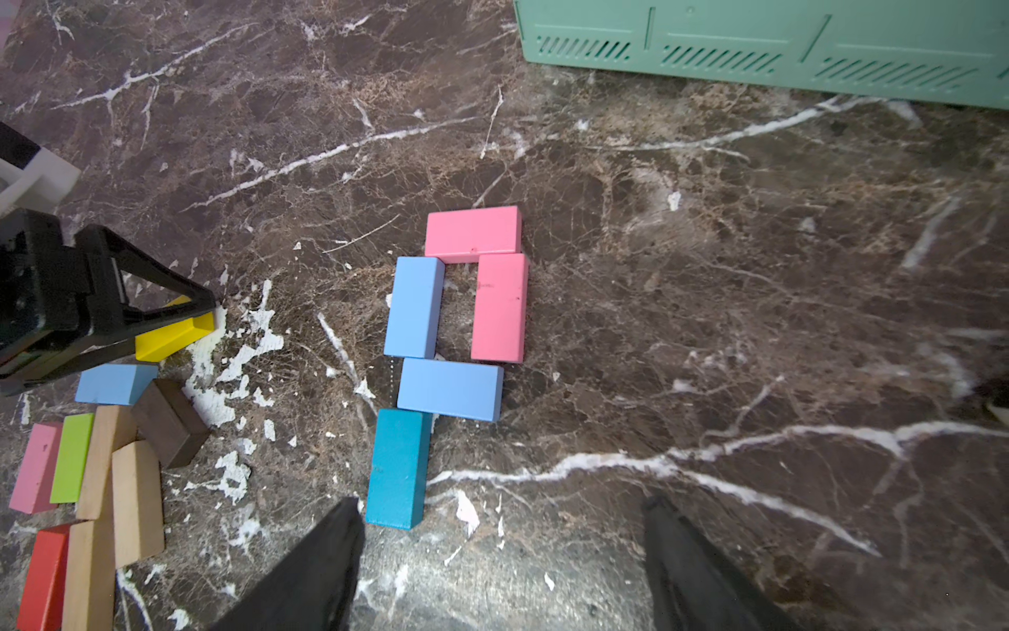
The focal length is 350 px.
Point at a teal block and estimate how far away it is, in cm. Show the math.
Position in the image: (397, 469)
Endpoints: (372, 466), (427, 472)
Apparent size = sqrt((427 - 372)^2 + (472 - 466)^2) = 55 px
Actual size ≈ 3.3 cm
Distance from the camera = focal length * actual size / apparent size = 350 * 3.3 / 55 = 21.0 cm
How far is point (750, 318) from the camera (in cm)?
18.9
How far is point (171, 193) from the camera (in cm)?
32.5
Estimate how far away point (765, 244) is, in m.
0.19
